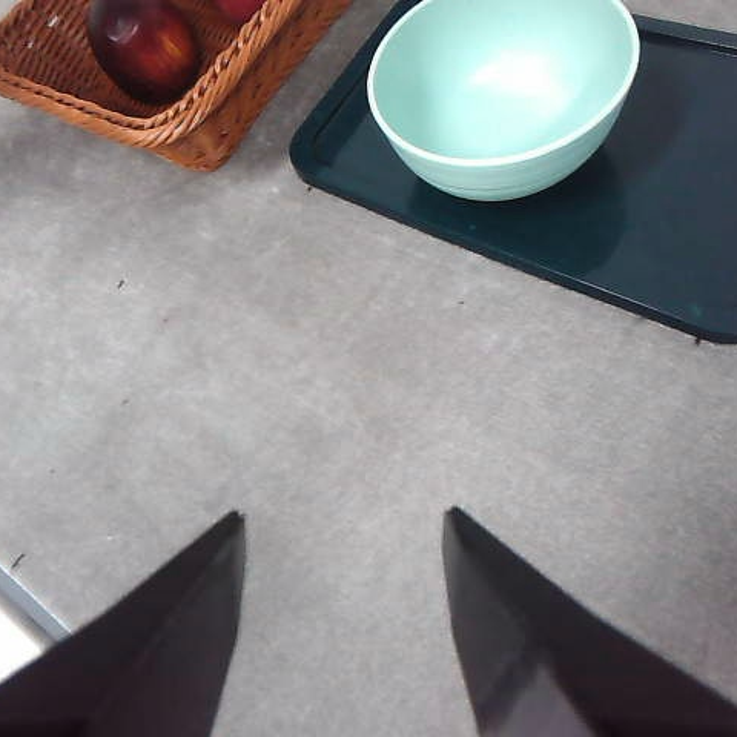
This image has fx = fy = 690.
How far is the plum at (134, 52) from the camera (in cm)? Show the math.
Actual size ≈ 6.2 cm
Opposite edges: (94, 52), (200, 52)
Apparent size = 200 − 94 = 106 px
Depth = focal length × actual size / apparent size = 690 × 6.2 / 106 = 40.4 cm
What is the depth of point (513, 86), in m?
0.37
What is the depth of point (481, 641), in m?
0.10
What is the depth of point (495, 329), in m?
0.33
